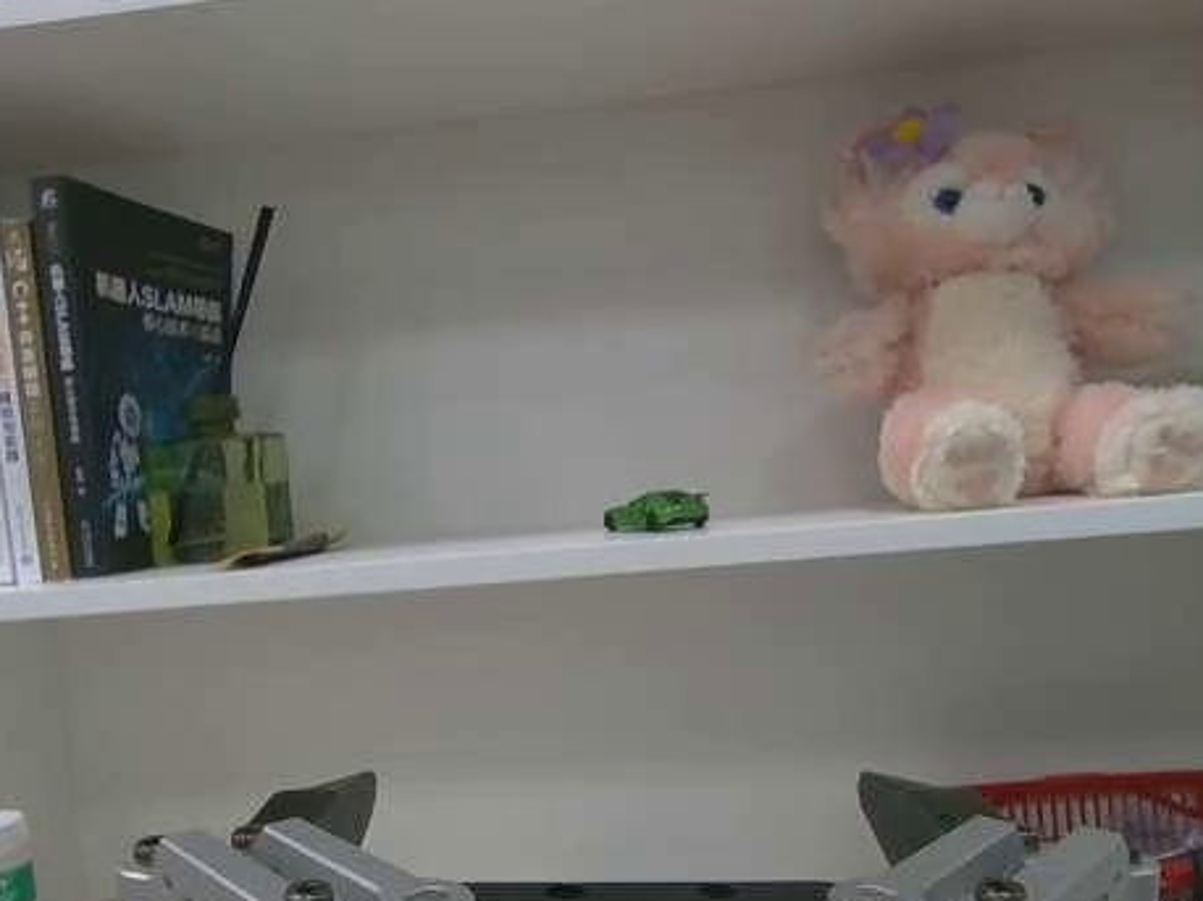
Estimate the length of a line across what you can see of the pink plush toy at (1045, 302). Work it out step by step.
True size ≈ 21.2 cm
Edge pixels: (843, 318), (1173, 292)
Size in pixels = √((1173 − 843)² + (318 − 292)²) = 331 px
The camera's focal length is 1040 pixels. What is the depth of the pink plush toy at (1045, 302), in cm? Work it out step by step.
Distance from the camera = focal length × true size ÷ size in pixels = 1040 × 21.2 ÷ 331 = 66.6 cm
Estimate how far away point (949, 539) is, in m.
0.572
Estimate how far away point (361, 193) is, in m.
0.821
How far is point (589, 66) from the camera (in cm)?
71.8
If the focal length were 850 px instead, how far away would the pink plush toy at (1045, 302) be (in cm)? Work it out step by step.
Distance from the camera = focal length × true size ÷ size in pixels = 850 × 21.2 ÷ 331 = 54.4 cm
